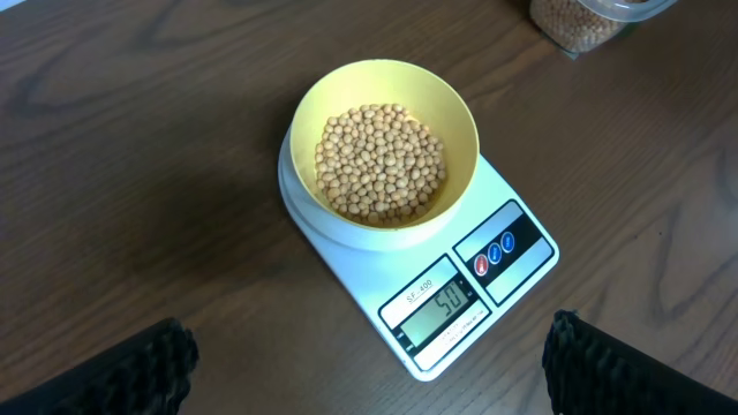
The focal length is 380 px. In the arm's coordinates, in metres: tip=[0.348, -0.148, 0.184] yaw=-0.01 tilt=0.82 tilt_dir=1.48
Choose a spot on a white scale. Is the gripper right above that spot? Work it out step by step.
White scale: pixel (434, 289)
Going straight down, the gripper lands at: (346, 346)
Gap right in the picture ~ 0.061 m
Gap up in the picture ~ 0.039 m
Picture right, in the arm's axes = (cos(yaw), sin(yaw)) = (cos(-0.01), sin(-0.01)) = (1.000, -0.010)
Picture up, in the arm's axes = (-sin(yaw), cos(yaw)) = (0.010, 1.000)
Move = gap right * picture right + gap up * picture up = 0.061 * (1.000, -0.010) + 0.039 * (0.010, 1.000) = (0.061, 0.038) m
Target = tip + move = (0.348, -0.148) + (0.061, 0.038) = (0.409, -0.110) m
Distance to move = sqrt(0.061**2 + 0.038**2) = 0.072 m
Lined up (within 0.02 m)? 0.072 >= 0.02, so no
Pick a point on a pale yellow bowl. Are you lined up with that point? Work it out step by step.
Pale yellow bowl: pixel (381, 81)
Going straight down, the gripper lands at: (346, 346)
Gap right in the picture ~ 0.016 m
Gap up in the picture ~ 0.177 m
Picture right, in the arm's axes = (cos(yaw), sin(yaw)) = (cos(-0.01), sin(-0.01)) = (1.000, -0.010)
Picture up, in the arm's axes = (-sin(yaw), cos(yaw)) = (0.010, 1.000)
Move = gap right * picture right + gap up * picture up = 0.016 * (1.000, -0.010) + 0.177 * (0.010, 1.000) = (0.018, 0.177) m
Target = tip + move = (0.348, -0.148) + (0.018, 0.177) = (0.366, 0.029) m
Distance to move = sqrt(0.018**2 + 0.177**2) = 0.178 m
Lined up (within 0.02 m)? 0.178 >= 0.02, so no
